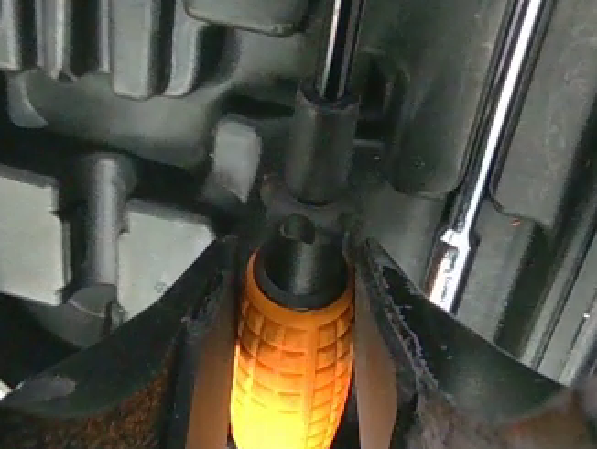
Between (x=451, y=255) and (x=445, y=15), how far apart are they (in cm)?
5.2

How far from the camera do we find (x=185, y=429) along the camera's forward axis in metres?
0.079

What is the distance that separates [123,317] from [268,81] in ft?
0.241

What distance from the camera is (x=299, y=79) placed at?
148mm

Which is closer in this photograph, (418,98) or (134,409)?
(134,409)

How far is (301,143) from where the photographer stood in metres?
0.113

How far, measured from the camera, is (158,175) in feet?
0.544

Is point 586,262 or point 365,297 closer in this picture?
point 365,297

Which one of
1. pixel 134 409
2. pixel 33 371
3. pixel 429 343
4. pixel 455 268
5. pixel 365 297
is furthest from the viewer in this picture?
pixel 33 371

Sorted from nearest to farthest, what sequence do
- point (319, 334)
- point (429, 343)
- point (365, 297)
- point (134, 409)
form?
1. point (134, 409)
2. point (429, 343)
3. point (365, 297)
4. point (319, 334)

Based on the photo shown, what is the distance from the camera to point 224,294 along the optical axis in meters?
0.113

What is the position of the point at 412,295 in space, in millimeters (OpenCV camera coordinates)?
(17, 10, 107)

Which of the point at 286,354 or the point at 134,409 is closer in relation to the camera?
the point at 134,409

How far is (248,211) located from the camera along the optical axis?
160mm

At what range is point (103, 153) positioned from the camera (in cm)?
16.8

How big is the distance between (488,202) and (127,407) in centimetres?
9.9

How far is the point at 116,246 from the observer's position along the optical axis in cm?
17.5

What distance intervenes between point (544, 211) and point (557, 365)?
0.034m

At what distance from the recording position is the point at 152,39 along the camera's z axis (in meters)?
0.137

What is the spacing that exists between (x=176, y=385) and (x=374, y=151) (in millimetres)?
83

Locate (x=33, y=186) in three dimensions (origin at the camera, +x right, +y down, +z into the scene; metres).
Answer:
(-0.061, -0.009, 0.164)

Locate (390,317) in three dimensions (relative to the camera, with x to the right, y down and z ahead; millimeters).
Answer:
(13, 12, 99)
